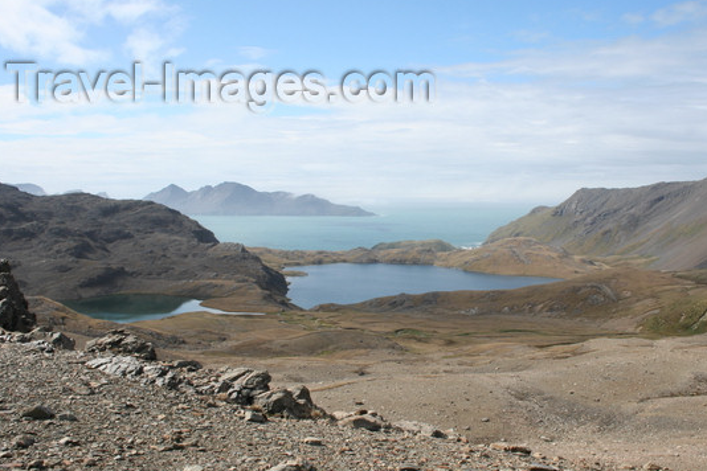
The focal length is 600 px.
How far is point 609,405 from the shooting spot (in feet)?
104

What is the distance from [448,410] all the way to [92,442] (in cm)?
1969

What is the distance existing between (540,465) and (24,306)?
32.7 m

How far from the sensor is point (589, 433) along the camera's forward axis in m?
27.6

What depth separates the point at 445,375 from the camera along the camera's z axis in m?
41.3

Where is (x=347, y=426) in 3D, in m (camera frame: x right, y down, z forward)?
(-0.18, 6.25, 19.35)

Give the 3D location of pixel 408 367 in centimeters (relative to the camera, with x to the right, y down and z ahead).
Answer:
(494, 1180, 5283)

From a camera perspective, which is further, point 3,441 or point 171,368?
point 171,368

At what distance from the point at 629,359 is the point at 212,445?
3390cm

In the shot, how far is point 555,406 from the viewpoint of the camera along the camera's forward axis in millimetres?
31293

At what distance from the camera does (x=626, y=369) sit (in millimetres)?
37025

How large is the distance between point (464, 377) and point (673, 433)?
13.0m

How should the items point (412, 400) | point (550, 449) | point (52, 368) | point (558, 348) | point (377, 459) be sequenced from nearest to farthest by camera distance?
point (377, 459) → point (52, 368) → point (550, 449) → point (412, 400) → point (558, 348)

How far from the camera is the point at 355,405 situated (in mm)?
31004

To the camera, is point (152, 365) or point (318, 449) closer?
point (318, 449)

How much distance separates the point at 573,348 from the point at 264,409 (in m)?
50.2

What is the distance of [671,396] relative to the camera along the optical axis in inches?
1304

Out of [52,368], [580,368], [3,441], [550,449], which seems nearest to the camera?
[3,441]

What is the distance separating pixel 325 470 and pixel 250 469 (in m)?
1.75

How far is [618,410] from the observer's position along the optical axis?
30566 millimetres

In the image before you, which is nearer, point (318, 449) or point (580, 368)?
point (318, 449)

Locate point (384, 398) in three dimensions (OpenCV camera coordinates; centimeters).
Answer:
(171, 892, 3222)

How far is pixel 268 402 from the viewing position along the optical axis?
65.6ft
